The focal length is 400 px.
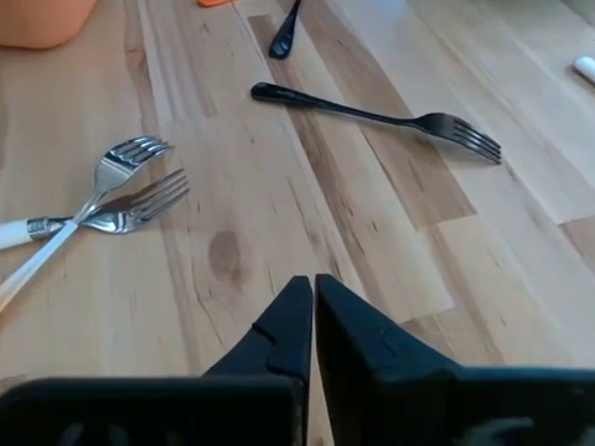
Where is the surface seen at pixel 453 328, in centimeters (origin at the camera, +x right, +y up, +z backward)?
(7.8, -5.4, -20.7)

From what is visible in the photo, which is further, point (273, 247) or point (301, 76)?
point (301, 76)

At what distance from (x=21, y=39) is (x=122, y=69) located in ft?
0.252

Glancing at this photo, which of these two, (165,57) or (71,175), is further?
(165,57)

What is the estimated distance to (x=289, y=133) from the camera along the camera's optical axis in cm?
27.0

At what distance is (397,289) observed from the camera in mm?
216

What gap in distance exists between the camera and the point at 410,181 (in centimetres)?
25.9

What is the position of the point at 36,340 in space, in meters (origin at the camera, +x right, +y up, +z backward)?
(-0.122, -0.055, -0.180)

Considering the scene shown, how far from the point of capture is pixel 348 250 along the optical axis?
0.740 feet

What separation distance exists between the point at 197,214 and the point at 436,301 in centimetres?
13.8

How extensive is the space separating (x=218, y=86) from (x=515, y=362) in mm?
250

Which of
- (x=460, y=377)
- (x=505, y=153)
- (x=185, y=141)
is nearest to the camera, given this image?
(x=460, y=377)

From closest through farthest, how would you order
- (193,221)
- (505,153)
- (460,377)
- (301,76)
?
(460,377) → (193,221) → (505,153) → (301,76)

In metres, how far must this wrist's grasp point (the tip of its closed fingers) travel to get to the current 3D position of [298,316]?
0.032

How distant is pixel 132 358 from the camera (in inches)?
7.10

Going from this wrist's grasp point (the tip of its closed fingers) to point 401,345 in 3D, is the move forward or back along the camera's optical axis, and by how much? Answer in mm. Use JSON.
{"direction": "back", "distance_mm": 42}

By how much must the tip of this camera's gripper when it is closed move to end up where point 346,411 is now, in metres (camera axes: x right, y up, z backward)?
(0.005, -0.016, 0.036)

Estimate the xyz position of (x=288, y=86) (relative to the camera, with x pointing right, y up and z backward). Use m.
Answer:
(-0.007, 0.101, -0.297)

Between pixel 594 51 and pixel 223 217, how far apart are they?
0.362 meters

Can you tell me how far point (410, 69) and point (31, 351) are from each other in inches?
12.36

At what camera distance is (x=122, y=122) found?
25.9 centimetres

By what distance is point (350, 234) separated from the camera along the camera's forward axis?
0.759ft

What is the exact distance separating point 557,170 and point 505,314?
0.405ft

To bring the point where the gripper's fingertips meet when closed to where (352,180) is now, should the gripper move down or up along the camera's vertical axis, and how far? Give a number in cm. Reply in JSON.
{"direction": "up", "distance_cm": 4.5}

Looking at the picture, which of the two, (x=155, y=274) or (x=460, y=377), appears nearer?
(x=460, y=377)

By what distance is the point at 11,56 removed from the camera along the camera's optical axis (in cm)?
28.3

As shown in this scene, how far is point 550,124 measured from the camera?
0.304 meters
